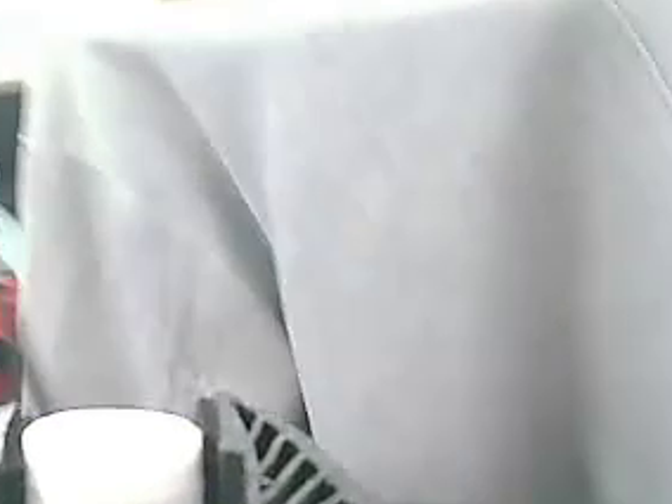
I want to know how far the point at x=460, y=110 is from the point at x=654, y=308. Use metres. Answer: Around 0.129 m
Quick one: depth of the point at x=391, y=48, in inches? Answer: Around 21.5 in
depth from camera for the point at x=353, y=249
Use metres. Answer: Around 0.580 m
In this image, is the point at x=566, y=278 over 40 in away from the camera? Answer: No
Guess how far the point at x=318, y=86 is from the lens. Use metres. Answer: Around 0.567 m
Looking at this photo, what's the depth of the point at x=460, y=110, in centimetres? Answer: Around 54.1 cm
